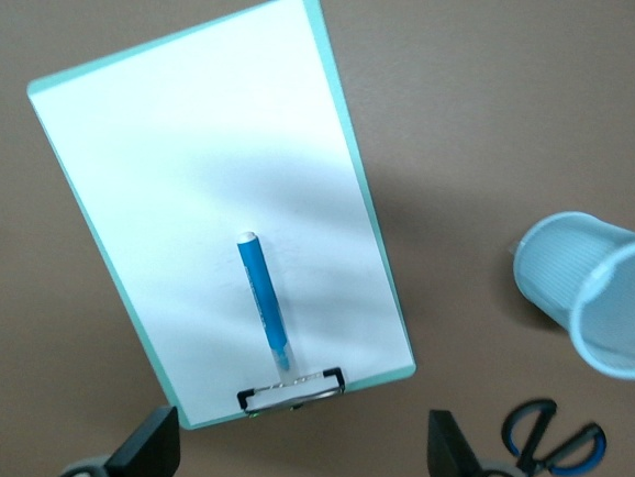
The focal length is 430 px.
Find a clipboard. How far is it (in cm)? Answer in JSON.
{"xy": [200, 199], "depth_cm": 33.1}
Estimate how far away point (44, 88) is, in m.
0.309
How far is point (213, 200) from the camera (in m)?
0.331
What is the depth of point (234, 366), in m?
0.372
